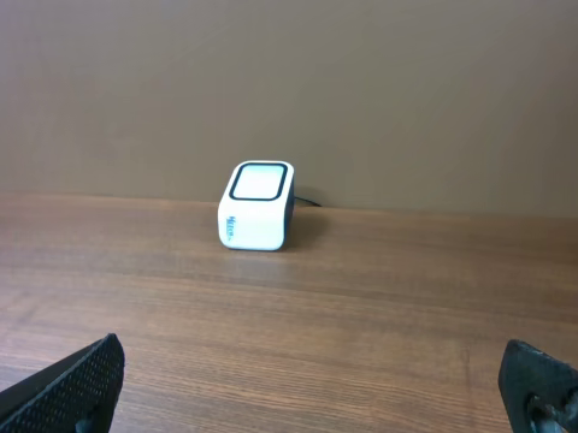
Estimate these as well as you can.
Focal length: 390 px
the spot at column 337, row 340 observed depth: 364 millimeters
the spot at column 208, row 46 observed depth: 577 millimeters
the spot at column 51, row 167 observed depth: 749 millimeters
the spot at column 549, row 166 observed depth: 532 millimeters
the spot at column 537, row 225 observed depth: 545 millimeters
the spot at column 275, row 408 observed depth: 302 millimeters
